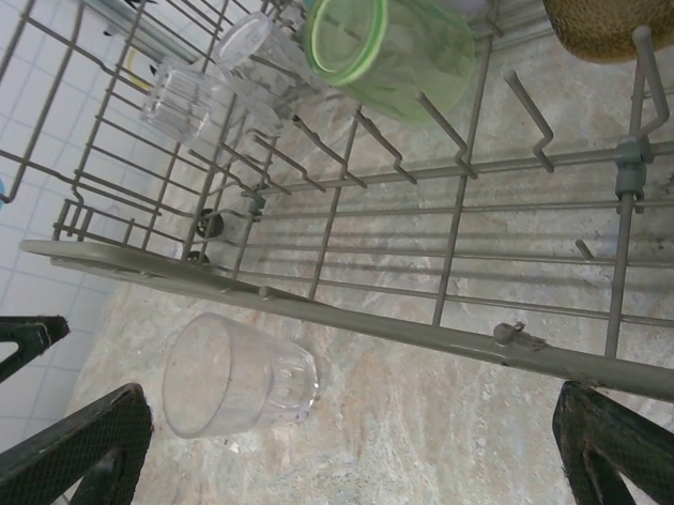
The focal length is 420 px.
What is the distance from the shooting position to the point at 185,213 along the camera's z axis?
0.579m

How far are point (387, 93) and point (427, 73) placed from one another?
0.089ft

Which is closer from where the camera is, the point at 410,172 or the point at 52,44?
the point at 410,172

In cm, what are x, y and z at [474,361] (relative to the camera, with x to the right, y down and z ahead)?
(8.4, 6.6, 25.4)

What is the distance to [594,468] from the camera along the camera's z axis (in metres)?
0.080

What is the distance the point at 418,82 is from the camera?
26.1cm

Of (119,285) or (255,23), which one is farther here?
(119,285)

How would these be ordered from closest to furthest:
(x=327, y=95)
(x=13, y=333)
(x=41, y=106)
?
(x=13, y=333)
(x=327, y=95)
(x=41, y=106)

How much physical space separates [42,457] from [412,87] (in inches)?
10.09

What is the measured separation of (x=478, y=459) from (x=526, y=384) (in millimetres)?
51

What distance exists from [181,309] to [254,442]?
212 millimetres

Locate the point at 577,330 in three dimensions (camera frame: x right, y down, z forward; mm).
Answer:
(129, 42, 222)

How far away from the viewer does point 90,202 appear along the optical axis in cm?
71.1

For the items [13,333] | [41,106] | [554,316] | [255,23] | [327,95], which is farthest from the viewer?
[41,106]

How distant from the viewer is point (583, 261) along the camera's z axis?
230 millimetres

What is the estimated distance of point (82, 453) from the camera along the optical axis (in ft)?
0.240

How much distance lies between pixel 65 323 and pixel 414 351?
0.921 feet

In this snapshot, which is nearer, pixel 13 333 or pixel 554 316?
pixel 554 316

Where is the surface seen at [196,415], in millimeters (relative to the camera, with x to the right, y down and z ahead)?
(-92, 107, 274)

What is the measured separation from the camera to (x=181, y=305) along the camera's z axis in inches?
20.07

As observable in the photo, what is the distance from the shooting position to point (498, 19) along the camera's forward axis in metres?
0.325

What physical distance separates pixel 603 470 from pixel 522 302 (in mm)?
177

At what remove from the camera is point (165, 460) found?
43.0 centimetres
